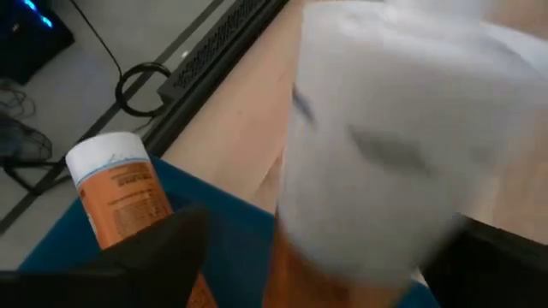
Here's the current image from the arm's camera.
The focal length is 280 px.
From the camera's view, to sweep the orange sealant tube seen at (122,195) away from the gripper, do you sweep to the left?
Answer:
yes
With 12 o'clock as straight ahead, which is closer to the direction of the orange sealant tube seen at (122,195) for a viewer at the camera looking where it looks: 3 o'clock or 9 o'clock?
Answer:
9 o'clock
